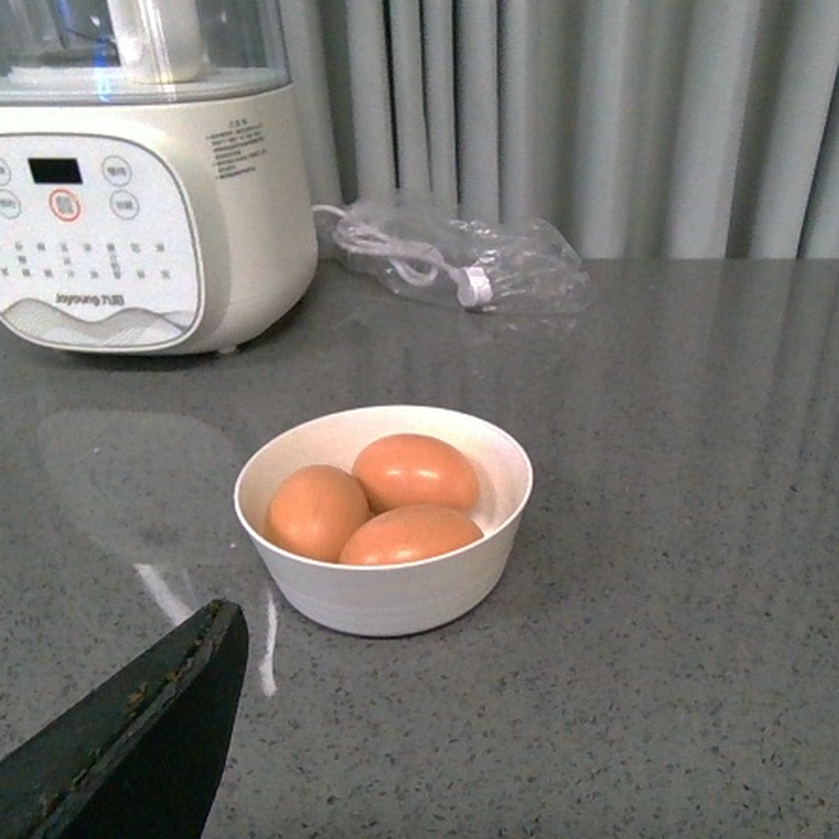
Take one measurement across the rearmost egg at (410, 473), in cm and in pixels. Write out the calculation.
Actual size ≈ 5.4 cm
Opposite edges: (352, 473), (476, 473)
Size in pixels = 476 - 352 = 124 px
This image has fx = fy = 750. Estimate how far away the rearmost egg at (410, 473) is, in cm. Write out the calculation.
Depth = focal length * actual size / size in pixels = 750 * 5.4 / 124 = 32.7 cm
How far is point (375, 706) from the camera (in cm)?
26.0
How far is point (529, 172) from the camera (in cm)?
67.9
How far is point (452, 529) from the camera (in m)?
0.279
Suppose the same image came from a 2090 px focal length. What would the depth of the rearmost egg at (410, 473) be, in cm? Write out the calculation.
Depth = focal length * actual size / size in pixels = 2090 * 5.4 / 124 = 91.0 cm
